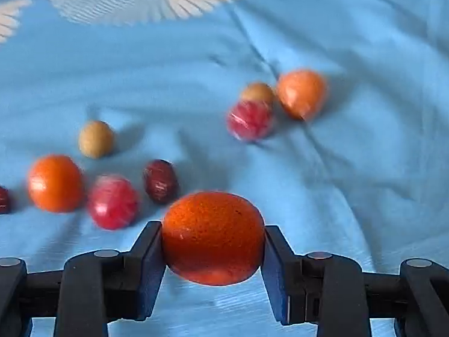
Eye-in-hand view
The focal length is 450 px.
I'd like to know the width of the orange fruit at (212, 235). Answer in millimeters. Side to side, the width of the orange fruit at (212, 235) is about 29 millimetres.
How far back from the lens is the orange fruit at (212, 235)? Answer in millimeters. The distance between the lens and the orange fruit at (212, 235) is 122 millimetres.
